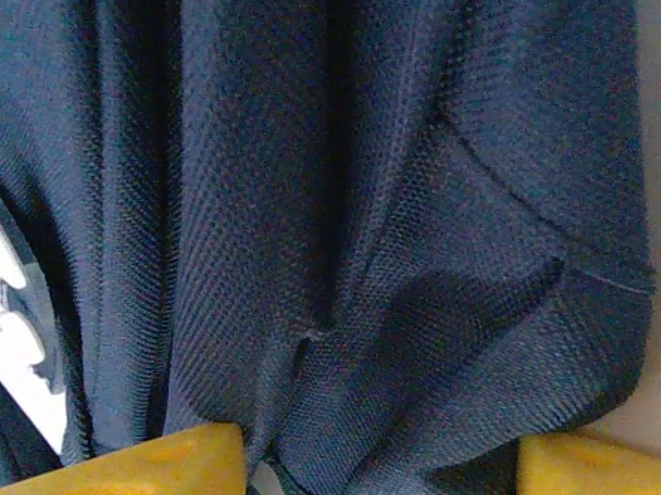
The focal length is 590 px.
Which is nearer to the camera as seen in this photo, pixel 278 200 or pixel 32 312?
pixel 278 200

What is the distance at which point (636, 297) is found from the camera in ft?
0.22

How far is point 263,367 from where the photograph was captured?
3.54 inches

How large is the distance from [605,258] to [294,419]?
0.06m

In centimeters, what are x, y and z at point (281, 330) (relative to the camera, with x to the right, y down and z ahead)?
(-0.7, 1.2, 8.6)

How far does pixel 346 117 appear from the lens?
2.97 inches

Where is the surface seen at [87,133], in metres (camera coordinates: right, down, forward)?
(-0.036, -0.017, 0.090)

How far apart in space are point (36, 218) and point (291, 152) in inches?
2.94

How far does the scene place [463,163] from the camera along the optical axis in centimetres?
6.8

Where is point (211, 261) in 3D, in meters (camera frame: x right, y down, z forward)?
(-0.016, 0.002, 0.080)

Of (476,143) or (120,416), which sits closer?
(476,143)

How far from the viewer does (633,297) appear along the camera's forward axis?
6.6cm

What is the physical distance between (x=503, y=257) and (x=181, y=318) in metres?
0.05

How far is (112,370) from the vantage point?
11.0 centimetres

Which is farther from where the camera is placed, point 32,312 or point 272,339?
point 32,312

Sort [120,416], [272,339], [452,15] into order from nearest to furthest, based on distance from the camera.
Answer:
[452,15] < [272,339] < [120,416]

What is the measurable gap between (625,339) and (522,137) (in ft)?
0.09

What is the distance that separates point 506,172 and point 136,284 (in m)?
0.06

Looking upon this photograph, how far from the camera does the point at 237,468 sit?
0.09 m

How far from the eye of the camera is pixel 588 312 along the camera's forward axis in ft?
0.22

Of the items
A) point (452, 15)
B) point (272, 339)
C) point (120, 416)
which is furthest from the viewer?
point (120, 416)

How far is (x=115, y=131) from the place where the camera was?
0.08 m
